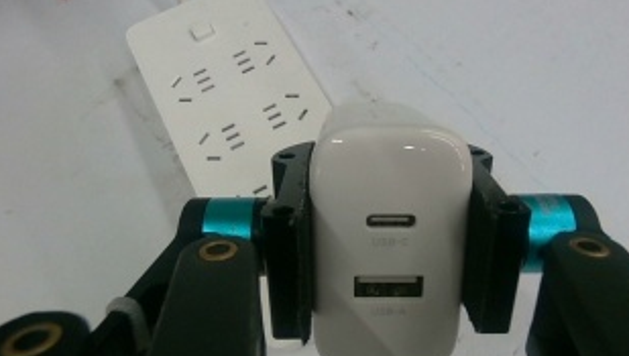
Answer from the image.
Question: Depth-wise, which is further back, point (332, 352) or the power strip near (239, 92)?
Answer: The power strip near (239, 92)

Question: Can you tell how far point (516, 145) is from the camera?
Answer: 25.4 cm

Question: Point (397, 127) closer than point (623, 348)? Reply YES or NO.
Answer: NO

Question: How far is the white USB charger near (393, 245) from me, looking through this camera?
Answer: 9.5 cm

Question: Let me check the distance from the white USB charger near (393, 245) to the power strip near (239, 92).
Answer: 17.8 cm

